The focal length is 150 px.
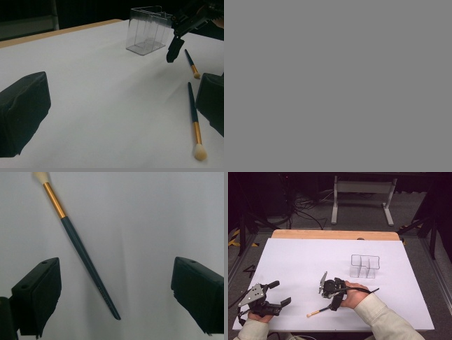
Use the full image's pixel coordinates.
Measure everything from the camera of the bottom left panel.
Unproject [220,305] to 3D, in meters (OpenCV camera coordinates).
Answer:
(0.047, 0.021, 0.068)

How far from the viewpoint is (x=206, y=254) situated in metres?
0.158

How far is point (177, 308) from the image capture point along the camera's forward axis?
0.157 metres

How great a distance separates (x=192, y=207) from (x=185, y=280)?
0.101 metres

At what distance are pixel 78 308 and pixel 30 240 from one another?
7.9 centimetres

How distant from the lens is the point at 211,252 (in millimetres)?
159

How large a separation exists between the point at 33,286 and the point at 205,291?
0.253 feet

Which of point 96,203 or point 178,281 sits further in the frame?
point 96,203

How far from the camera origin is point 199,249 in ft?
0.516

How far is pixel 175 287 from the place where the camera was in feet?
0.309

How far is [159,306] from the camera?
15.5 cm

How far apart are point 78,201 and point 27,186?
0.049 metres

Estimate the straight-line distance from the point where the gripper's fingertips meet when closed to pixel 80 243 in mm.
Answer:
45

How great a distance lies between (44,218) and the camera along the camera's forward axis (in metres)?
0.140

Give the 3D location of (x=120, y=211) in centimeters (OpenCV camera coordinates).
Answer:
(0.8, -4.3, 14.8)

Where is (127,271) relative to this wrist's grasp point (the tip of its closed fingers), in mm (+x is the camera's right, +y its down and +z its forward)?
(12, 8, 38)

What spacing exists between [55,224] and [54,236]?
0.012 m

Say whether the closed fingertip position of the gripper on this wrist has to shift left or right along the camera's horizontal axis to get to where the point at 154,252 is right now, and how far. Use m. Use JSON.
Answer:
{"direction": "right", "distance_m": 0.039}

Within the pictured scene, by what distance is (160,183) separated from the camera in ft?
0.496

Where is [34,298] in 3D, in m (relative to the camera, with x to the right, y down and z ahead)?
(-0.031, 0.017, 0.059)

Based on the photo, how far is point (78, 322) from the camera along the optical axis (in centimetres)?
14.7

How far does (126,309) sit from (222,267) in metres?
0.107

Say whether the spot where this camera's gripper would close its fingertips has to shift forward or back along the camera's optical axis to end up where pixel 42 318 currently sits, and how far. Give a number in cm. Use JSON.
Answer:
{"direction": "back", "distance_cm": 4.8}
